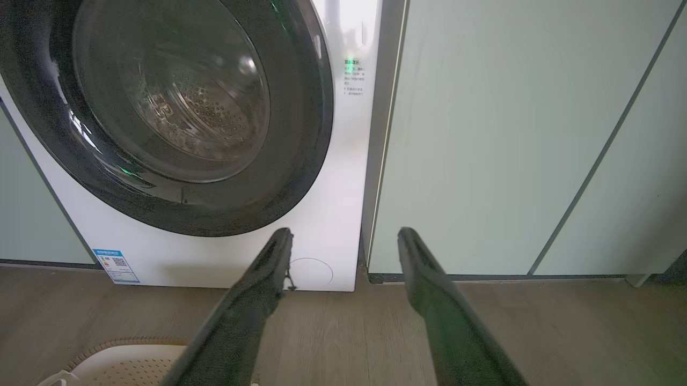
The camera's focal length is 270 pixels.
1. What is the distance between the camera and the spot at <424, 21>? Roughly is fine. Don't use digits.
thirty-seven centimetres
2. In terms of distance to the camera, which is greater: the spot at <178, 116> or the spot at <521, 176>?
the spot at <521, 176>
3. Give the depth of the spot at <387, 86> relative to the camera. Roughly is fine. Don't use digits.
forty-one centimetres
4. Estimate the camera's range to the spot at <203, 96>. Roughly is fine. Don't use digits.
forty-two centimetres
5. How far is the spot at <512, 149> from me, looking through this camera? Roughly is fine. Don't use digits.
forty-seven centimetres
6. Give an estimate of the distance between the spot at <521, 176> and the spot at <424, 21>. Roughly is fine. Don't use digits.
thirty-four centimetres
